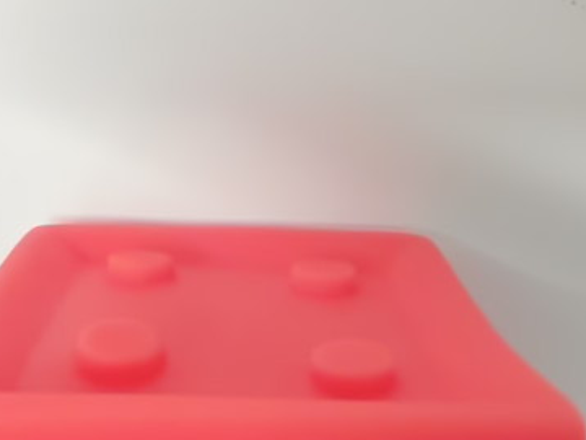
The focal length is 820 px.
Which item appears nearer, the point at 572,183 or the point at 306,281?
the point at 306,281

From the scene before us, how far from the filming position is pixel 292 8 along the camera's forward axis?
0.108 metres

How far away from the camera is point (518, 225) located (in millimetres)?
118

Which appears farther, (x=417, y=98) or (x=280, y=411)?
(x=417, y=98)

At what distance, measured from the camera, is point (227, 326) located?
0.082m

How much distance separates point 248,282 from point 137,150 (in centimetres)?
2.9

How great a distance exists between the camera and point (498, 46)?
11.1cm

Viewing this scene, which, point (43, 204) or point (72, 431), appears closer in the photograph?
point (72, 431)

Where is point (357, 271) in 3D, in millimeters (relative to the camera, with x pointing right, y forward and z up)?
(8, 98, -6)

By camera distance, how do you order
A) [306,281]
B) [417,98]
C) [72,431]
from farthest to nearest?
1. [417,98]
2. [306,281]
3. [72,431]

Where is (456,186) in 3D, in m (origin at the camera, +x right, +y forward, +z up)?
(0.022, 0.116, 0.005)

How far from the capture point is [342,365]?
7.1 cm

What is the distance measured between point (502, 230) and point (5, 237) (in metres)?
0.069

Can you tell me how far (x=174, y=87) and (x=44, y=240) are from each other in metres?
0.027

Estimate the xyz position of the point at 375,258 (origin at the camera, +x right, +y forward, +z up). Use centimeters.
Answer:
(1.0, 10.2, -0.5)

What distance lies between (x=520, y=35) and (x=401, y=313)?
0.045 m

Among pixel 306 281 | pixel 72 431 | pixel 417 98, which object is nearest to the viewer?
pixel 72 431

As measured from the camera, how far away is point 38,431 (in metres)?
0.063

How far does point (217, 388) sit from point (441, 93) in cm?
5.9

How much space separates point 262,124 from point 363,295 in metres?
0.032

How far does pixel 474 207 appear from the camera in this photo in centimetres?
11.7

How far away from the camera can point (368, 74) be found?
4.37 inches

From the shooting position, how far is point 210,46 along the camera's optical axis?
4.28 inches
